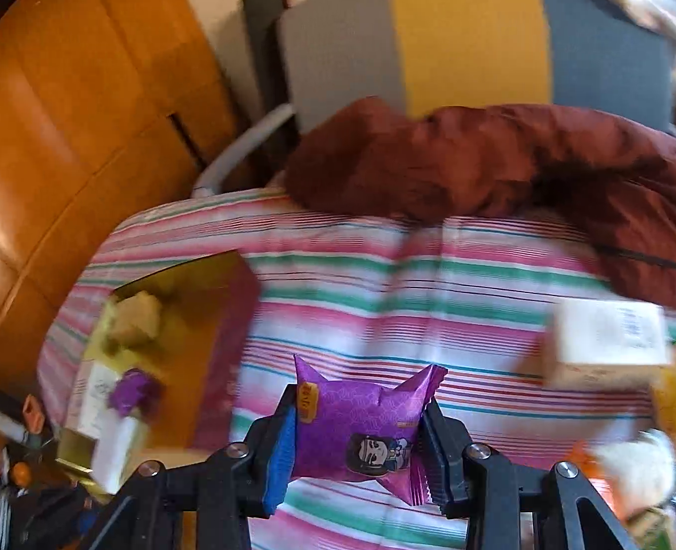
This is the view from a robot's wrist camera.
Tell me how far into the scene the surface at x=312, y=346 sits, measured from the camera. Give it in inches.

10.3 inches

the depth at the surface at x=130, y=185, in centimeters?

90.2 centimeters

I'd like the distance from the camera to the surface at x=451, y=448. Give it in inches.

2.7 inches

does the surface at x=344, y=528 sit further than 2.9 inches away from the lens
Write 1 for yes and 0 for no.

1

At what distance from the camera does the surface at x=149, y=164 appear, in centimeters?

95.7 centimeters

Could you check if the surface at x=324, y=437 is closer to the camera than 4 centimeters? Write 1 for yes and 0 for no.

0

